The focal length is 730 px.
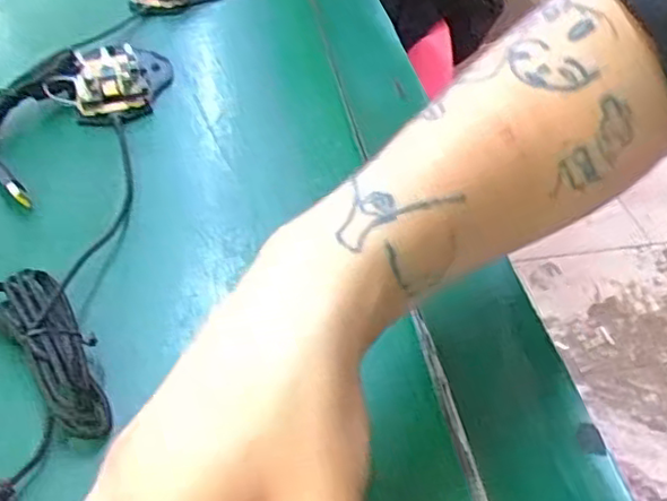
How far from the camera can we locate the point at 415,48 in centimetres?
128.0

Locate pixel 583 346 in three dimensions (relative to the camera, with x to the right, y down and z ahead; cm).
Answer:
(45.5, 17.4, 133.1)

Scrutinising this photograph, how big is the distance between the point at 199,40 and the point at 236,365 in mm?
429

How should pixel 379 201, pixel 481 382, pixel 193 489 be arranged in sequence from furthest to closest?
pixel 481 382
pixel 379 201
pixel 193 489

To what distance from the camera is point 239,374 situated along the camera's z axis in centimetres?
21.4

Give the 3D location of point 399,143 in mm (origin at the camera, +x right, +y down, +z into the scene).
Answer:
(25, -41, 278)

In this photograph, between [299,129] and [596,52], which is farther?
[299,129]

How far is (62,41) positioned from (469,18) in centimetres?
89.2

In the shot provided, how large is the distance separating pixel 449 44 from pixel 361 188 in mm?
1143

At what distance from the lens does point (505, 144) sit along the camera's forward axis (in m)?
0.27

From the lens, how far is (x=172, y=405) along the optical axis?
0.23 m

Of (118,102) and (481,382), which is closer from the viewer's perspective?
(481,382)

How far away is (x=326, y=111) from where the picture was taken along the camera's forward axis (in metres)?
0.52

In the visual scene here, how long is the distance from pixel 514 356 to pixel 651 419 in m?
1.01

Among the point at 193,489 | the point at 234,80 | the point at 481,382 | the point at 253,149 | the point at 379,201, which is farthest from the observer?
the point at 234,80

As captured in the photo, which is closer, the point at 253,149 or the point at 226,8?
the point at 253,149

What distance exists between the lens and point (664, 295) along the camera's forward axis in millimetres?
1412

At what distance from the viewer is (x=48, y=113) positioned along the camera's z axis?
50.3cm

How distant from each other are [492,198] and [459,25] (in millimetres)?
1130

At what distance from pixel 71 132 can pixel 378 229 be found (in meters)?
0.33

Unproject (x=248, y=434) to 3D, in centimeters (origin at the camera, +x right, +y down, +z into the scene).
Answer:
(-2.4, 5.1, 20.3)

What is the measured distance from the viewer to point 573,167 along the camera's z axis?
0.28 m

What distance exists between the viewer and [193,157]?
455mm
